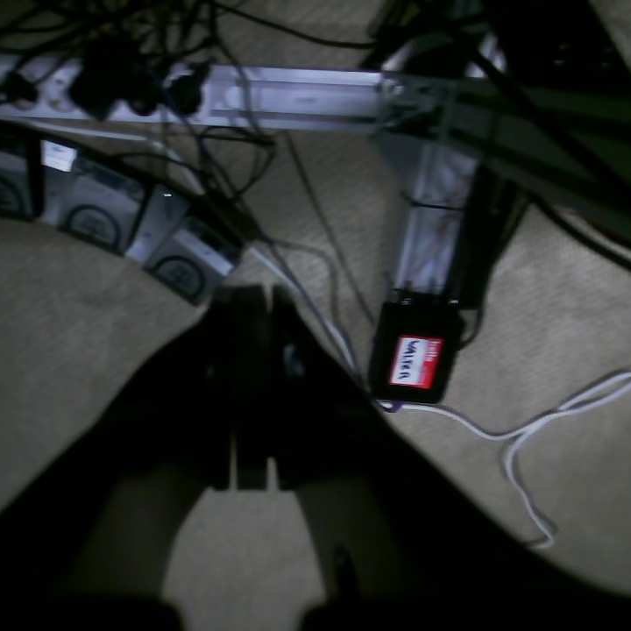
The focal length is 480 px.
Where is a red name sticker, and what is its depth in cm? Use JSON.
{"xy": [415, 356], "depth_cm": 59.8}
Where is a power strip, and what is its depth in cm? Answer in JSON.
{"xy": [60, 88], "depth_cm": 45.8}
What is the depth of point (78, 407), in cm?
77.0
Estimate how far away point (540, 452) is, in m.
0.76
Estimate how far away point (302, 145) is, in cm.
55.8
